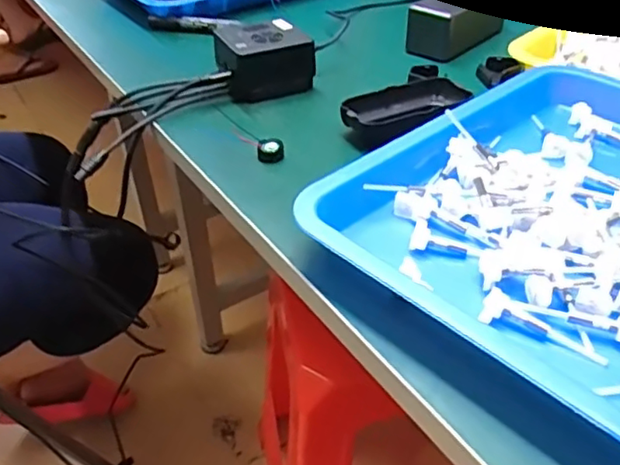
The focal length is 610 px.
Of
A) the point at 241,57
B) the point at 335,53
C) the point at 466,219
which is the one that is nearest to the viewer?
the point at 466,219

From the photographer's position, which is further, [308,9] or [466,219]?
[308,9]

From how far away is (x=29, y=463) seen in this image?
112.3 centimetres

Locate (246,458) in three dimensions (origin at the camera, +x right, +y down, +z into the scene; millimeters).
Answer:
(-116, 416, 1122)

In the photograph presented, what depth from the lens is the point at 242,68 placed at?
553 mm

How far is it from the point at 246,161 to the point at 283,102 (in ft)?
0.359

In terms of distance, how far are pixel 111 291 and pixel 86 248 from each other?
0.094m

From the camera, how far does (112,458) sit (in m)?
1.087

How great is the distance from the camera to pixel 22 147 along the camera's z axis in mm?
1063

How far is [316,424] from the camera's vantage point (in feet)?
2.204

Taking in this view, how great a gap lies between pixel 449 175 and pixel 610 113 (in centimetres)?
18.0

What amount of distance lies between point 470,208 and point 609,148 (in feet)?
0.544

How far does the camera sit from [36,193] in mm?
1007

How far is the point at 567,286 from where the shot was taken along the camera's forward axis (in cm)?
34.3

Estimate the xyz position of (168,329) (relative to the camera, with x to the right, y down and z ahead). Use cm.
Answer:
(-32.2, 22.2, 139.2)

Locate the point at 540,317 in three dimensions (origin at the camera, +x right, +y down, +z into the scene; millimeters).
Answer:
(125, 46, 332)

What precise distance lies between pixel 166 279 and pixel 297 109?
1.090 metres

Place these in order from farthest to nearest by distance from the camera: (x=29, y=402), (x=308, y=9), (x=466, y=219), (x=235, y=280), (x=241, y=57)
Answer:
(x=235, y=280) > (x=29, y=402) > (x=308, y=9) > (x=241, y=57) > (x=466, y=219)

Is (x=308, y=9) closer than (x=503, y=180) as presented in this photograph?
No

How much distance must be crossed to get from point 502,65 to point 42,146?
0.853m

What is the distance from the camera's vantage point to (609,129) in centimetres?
48.9

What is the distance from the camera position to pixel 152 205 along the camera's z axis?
144.0 centimetres

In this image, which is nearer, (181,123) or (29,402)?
(181,123)
